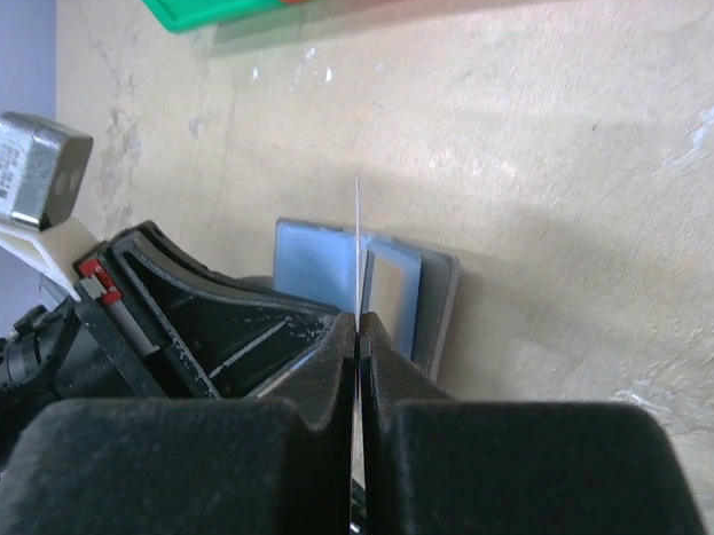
Estimate the distance between the camera and the spot at pixel column 410, row 213. Give it in inches. Roughly is fine.
Answer:
9 inches.
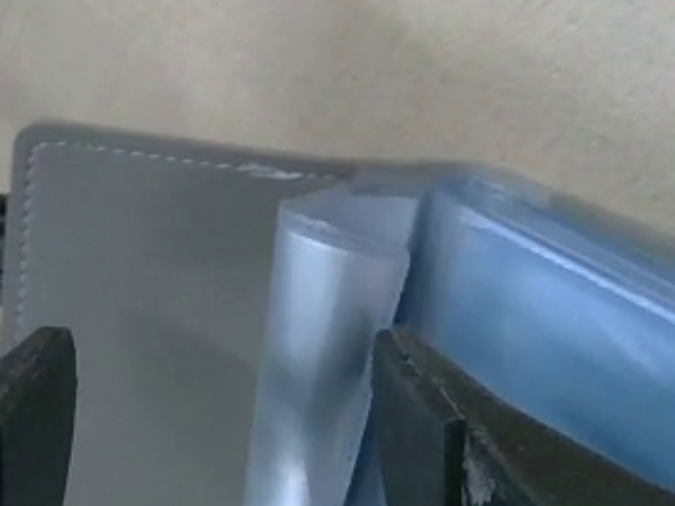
Estimate the distance between the camera and the spot at pixel column 241, row 445. Give it in inches. Roughly is fine.
Answer:
7 inches.
